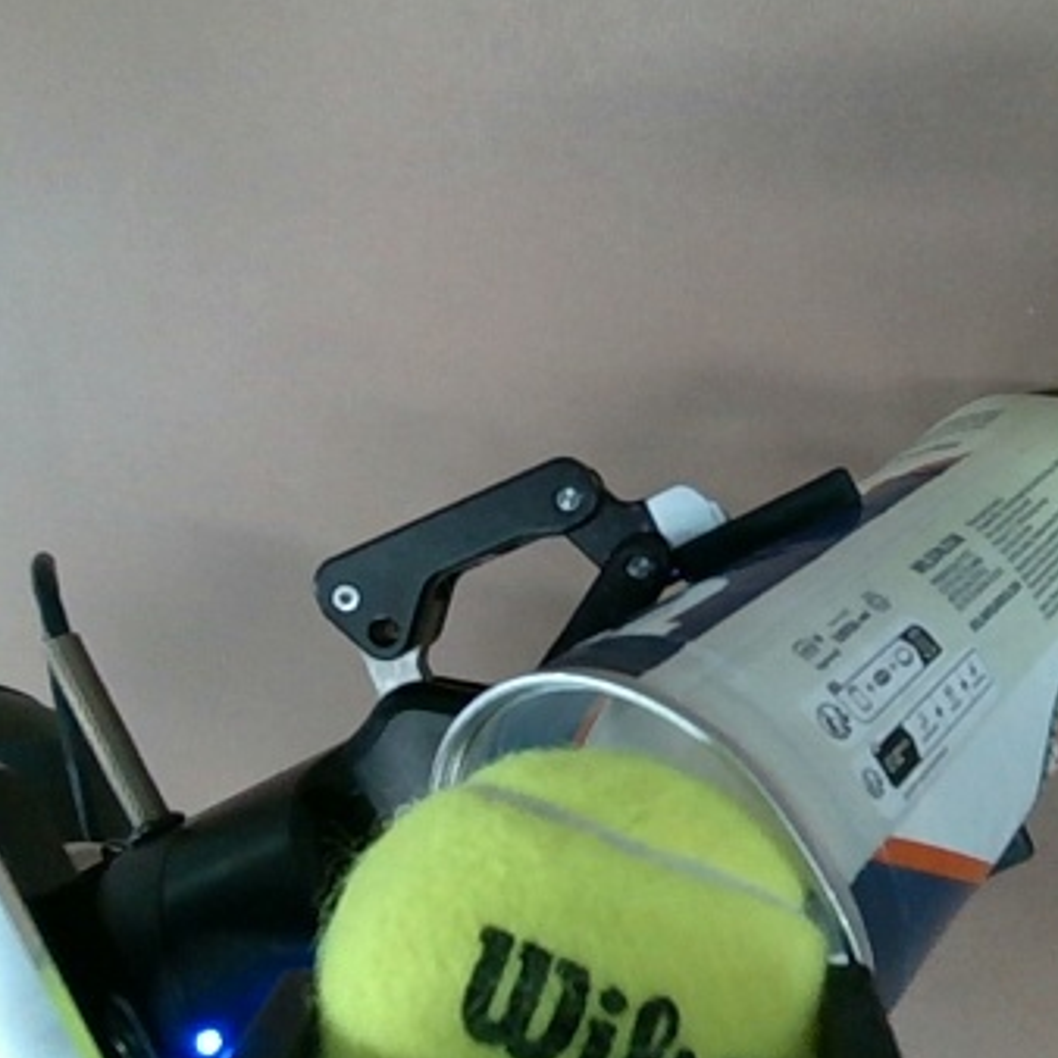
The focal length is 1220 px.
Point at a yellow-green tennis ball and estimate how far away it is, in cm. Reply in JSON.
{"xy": [568, 962], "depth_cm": 12.7}
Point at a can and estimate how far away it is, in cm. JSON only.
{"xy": [887, 677], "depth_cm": 19.4}
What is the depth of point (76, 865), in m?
0.243
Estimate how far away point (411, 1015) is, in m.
0.126
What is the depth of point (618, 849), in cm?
13.5
